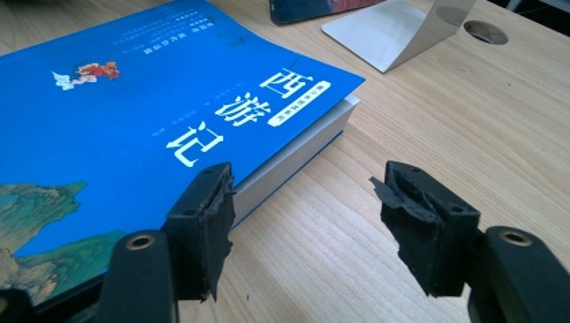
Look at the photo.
I'd like to know how much farther the blue book at pixel (135, 121) is than the point at (436, 260) from where the camera is. In centimetres, please. Round it.
Answer: 8 centimetres.
Depth comparison between the point at (35, 92) and the point at (70, 190): which is farther?
Answer: The point at (35, 92).
checking depth order, the point at (163, 283) or the point at (131, 148) nearer the camera?
Answer: The point at (163, 283).
Taking depth into account, what's the distance between the blue book at pixel (135, 121) and the point at (260, 261)? In centimetres, please. Round it.
Answer: 10 centimetres.
distance from camera to the point at (260, 261)? In centimetres, please. Round it.
Answer: 15 centimetres.
Is the point at (171, 152) more distant from the camera than 30 centimetres? Answer yes or no.
Answer: No.
